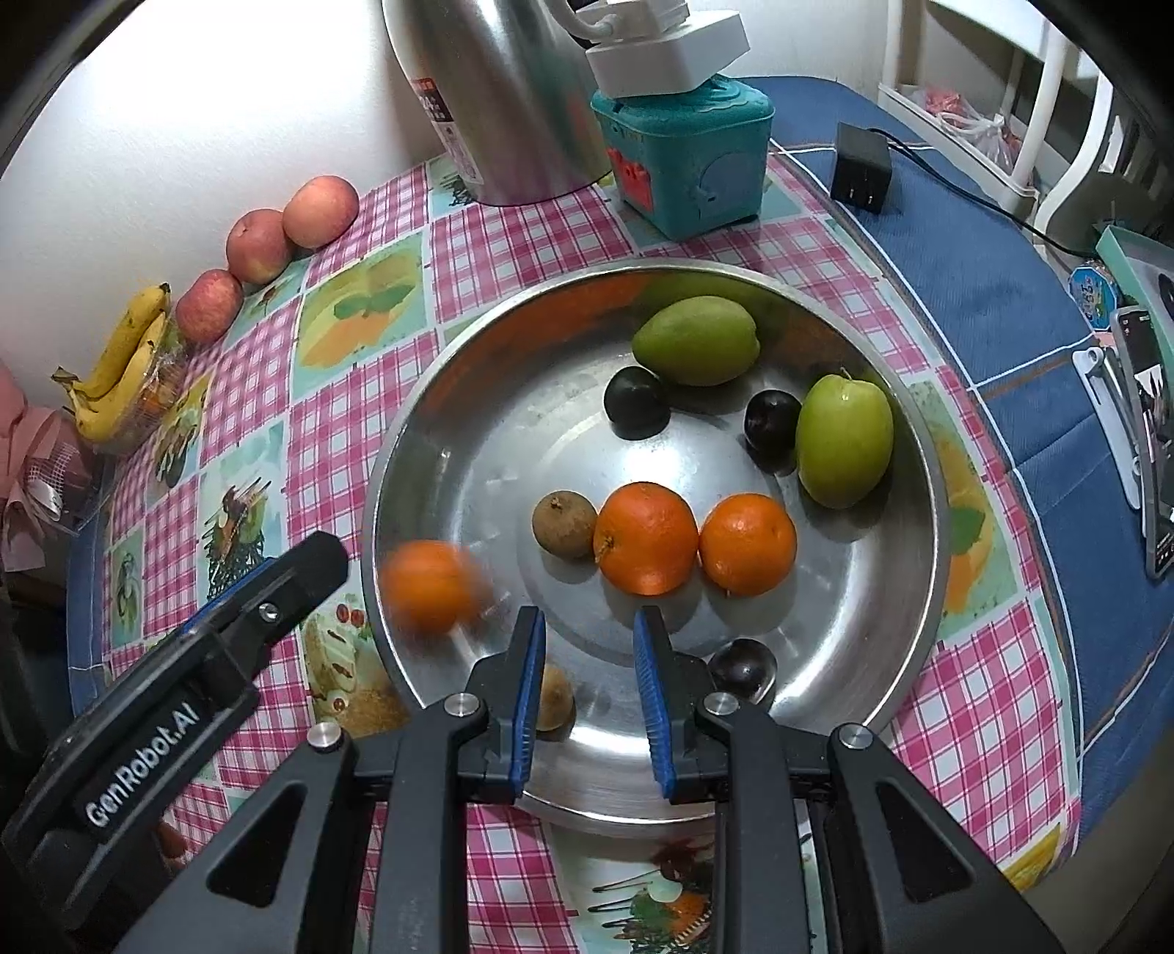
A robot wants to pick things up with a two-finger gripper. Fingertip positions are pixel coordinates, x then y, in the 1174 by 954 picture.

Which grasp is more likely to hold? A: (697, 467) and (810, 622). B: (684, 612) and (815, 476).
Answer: A

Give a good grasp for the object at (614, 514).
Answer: [[693, 625], [695, 480]]

